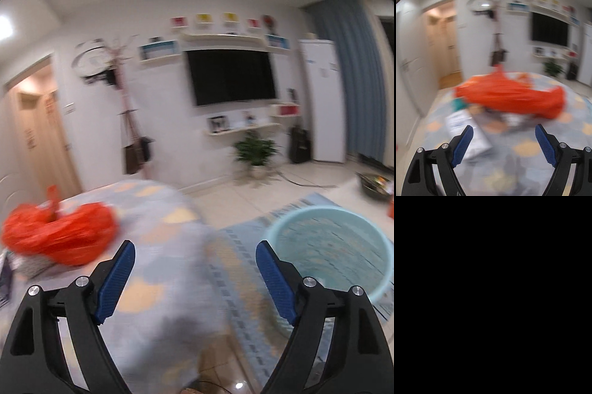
Prompt: Need depth of the carton at column 477, row 142 from the camera.
A: 0.10 m
B: 0.18 m
Response: B

Prompt: Please report how much more distance separates the camera from the surface at column 442, row 65 than from the surface at column 448, row 88.
A: 0.66 m
B: 0.45 m
C: 0.97 m
Response: A

Prompt: Give me the depth of the surface at column 468, row 29.
A: 1.35 m
B: 2.33 m
C: 4.00 m
D: 0.79 m
Response: A

Prompt: How far is the surface at column 516, row 56 beyond the surface at column 460, row 165 as seen from the camera?
A: 1.54 m
B: 0.74 m
Response: A

Prompt: how far is the surface at column 567, row 53 from the carton at column 477, row 142 in real life
A: 1.43 m
B: 2.47 m
C: 7.38 m
D: 4.27 m
Response: B

Prompt: Depth of the surface at column 459, row 55 from the viewer?
A: 1.62 m
B: 0.80 m
Response: A

Prompt: Could you estimate how far the surface at column 567, row 53 is from the camera?
A: 1.57 m
B: 0.83 m
C: 2.97 m
D: 0.44 m
Response: A

Prompt: Measure the straight-line distance from the surface at column 460, row 165 to the surface at column 459, row 55.
A: 3.79 m
B: 0.87 m
C: 1.82 m
Response: C

